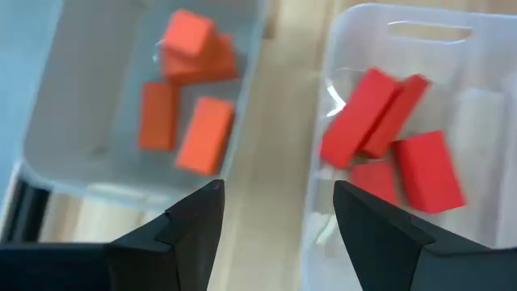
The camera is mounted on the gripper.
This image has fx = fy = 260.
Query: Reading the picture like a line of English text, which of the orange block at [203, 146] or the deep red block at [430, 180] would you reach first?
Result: the orange block
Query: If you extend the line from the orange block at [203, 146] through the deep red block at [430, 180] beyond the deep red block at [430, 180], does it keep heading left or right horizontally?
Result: right
